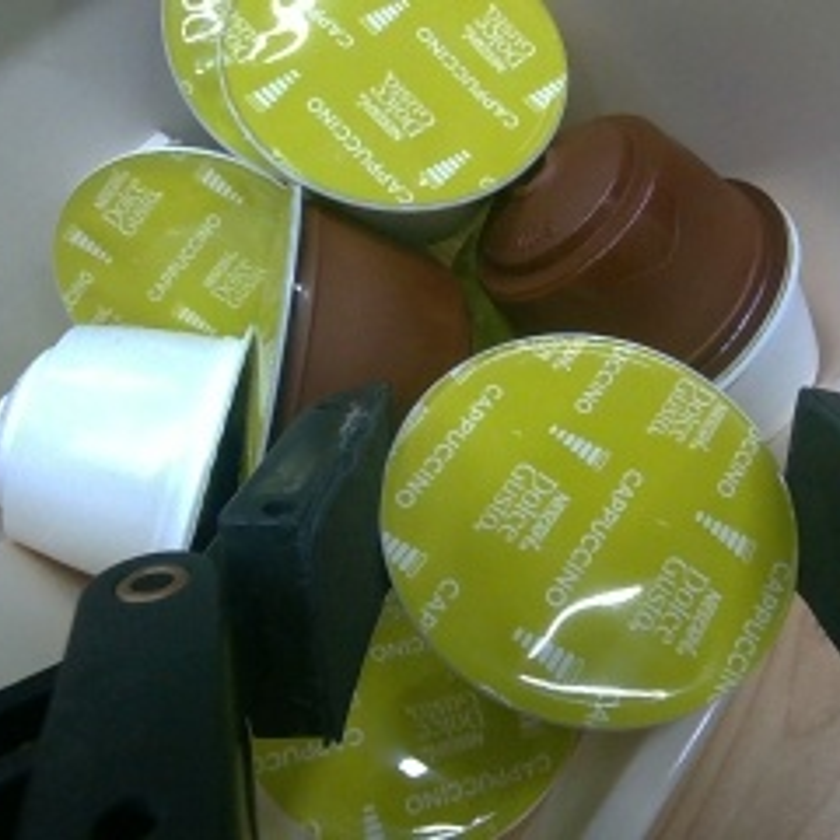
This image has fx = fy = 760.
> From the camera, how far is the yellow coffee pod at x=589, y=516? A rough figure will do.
8 centimetres.
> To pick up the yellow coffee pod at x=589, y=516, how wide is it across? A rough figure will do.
5 centimetres.
